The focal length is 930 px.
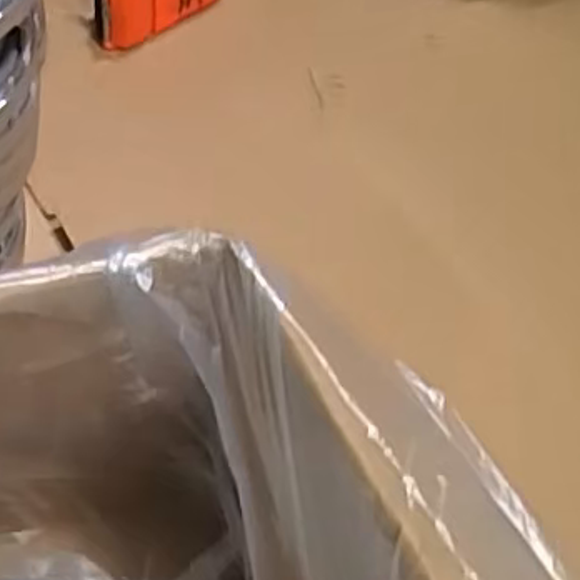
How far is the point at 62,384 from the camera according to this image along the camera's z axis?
345mm

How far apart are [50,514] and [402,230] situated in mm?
313

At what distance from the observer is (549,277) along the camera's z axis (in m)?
0.612

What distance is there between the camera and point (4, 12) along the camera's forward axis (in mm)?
366

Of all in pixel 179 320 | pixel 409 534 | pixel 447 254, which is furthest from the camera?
pixel 447 254

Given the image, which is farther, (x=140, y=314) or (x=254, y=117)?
(x=254, y=117)

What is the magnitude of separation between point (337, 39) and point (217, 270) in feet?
1.395

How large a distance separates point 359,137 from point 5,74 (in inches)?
12.05

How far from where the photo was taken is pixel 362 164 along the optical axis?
0.648 meters

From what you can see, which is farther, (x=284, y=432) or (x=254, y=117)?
(x=254, y=117)

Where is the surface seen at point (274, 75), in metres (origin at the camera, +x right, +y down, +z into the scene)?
(-0.011, -0.156, 0.666)

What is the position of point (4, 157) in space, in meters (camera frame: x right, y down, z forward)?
(-0.133, -0.061, 0.416)

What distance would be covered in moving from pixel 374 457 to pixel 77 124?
41.5 cm

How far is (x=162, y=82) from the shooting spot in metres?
0.643

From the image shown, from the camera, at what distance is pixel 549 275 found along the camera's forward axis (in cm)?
61.2

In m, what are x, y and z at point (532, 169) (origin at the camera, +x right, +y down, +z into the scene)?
(0.160, -0.083, 0.639)

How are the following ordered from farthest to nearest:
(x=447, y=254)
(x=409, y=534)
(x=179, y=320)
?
(x=447, y=254)
(x=179, y=320)
(x=409, y=534)

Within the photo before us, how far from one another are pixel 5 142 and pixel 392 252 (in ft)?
0.978

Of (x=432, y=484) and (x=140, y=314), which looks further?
(x=140, y=314)

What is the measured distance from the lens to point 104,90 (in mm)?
629

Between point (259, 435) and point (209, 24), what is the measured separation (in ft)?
1.363

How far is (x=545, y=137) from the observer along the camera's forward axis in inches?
25.51

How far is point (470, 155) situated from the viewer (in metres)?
0.647
